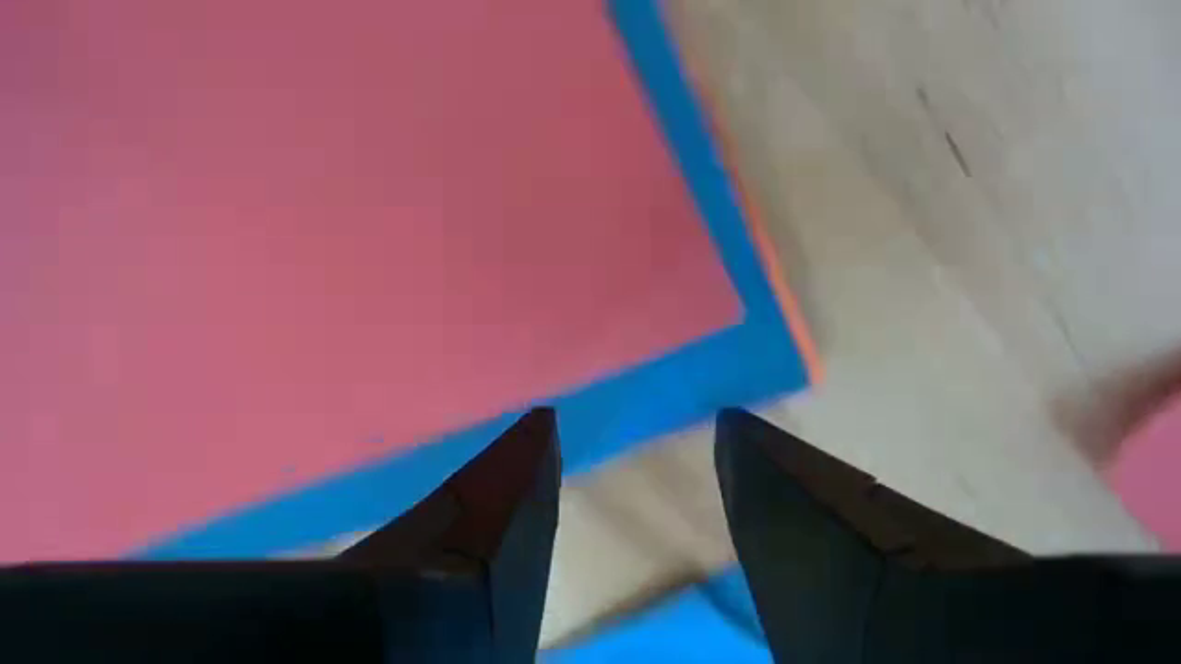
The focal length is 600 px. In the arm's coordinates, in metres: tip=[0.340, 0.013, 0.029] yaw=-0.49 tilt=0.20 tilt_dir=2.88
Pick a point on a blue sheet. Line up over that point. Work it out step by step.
Blue sheet: at (692, 377)
Spot straight below the gripper: (667, 357)
Error right in the image: about 0.006 m
Error up in the image: about -0.005 m
Image right, in the arm's axes = (cos(yaw), sin(yaw)) = (cos(-0.49), sin(-0.49)) = (0.882, -0.471)
Image up, in the arm's axes = (-sin(yaw), cos(yaw)) = (0.471, 0.882)
Move = error right * image right + error up * image up = 0.006 * (0.882, -0.471) + (-0.005) * (0.471, 0.882) = (0.003, -0.007) m
Target = tip + move = (0.340, 0.013) + (0.003, -0.007) = (0.343, 0.006) m
Distance to move = sqrt(0.003^2 + (-0.007)^2) = 0.008 m
Lined up before the move (within 0.02 m)? 0.008 < 0.02, so yes
